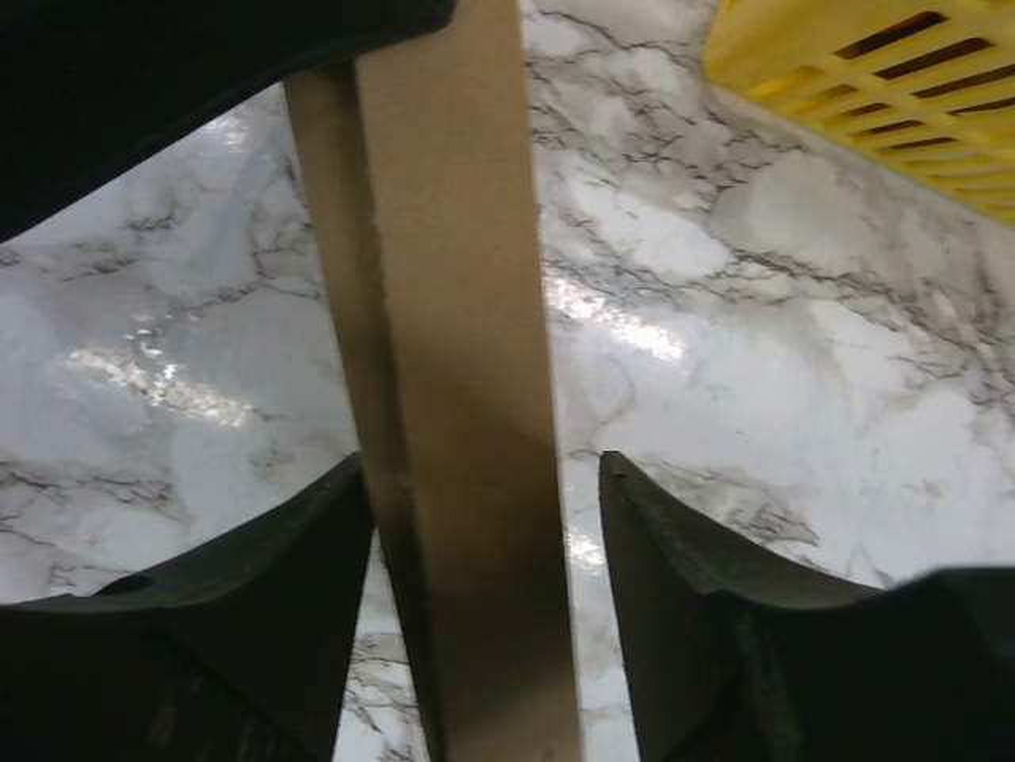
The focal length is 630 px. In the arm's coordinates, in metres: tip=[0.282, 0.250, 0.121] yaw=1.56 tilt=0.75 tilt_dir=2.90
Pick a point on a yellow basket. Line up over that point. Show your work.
Yellow basket: pixel (904, 80)
Where the gripper would land: (486, 466)
Error right in the image: about 0.130 m
Error up in the image: about 0.101 m
Image right, in the arm's axes = (cos(yaw), sin(yaw)) = (cos(1.56), sin(1.56)) = (0.011, 1.000)
Image up, in the arm's axes = (-sin(yaw), cos(yaw)) = (-1.000, 0.011)
Move = error right * image right + error up * image up = 0.130 * (0.011, 1.000) + 0.101 * (-1.000, 0.011) = (-0.100, 0.131) m
Goal = tip + move = (0.282, 0.250) + (-0.100, 0.131) = (0.182, 0.381) m
Length of the move = sqrt((-0.100)^2 + 0.131^2) = 0.165 m
Lined up to begin with (within 0.02 m)? 0.165 >= 0.02, so no
